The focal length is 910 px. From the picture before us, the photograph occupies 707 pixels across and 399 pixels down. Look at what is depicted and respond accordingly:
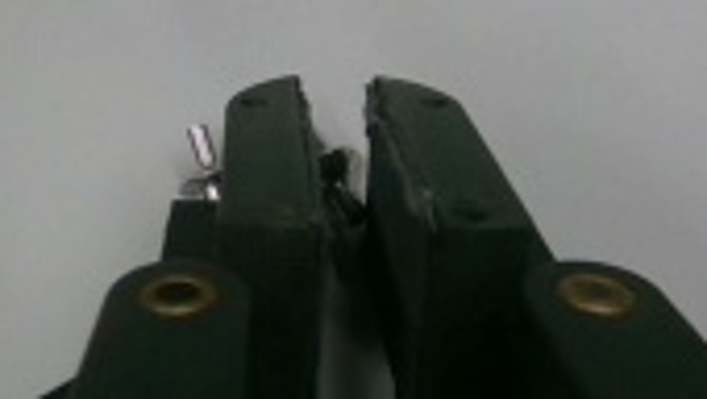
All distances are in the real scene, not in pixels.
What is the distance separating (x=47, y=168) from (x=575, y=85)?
72mm

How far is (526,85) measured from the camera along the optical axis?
124 millimetres

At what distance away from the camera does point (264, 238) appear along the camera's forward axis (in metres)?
0.074

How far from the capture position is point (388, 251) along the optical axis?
8.5 centimetres

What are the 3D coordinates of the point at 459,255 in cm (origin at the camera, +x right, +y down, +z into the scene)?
(0.8, 0.4, 7.4)

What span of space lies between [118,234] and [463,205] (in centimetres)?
5.7

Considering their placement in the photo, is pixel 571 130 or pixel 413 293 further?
pixel 571 130

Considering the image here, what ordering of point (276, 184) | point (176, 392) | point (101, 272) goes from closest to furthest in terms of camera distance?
1. point (176, 392)
2. point (276, 184)
3. point (101, 272)

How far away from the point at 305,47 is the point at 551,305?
6.8 cm

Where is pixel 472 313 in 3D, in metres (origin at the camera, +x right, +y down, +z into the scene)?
(0.009, 0.009, 0.075)

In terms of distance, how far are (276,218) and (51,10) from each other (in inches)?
3.01

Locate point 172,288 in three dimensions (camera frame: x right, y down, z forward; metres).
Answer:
(-0.014, 0.007, 0.069)

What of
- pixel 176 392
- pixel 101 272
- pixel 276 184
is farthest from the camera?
pixel 101 272

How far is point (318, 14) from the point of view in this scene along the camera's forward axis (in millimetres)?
130

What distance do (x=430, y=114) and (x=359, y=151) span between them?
0.012 m

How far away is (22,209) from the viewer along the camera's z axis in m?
0.118

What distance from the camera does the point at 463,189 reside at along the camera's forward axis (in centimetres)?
7.9

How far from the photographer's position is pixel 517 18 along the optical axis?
129 mm

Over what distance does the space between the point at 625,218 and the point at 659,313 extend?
4.7 centimetres

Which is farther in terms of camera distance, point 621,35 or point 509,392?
point 621,35

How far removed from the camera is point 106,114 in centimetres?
12.4

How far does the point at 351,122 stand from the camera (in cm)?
12.1

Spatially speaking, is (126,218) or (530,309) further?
(126,218)
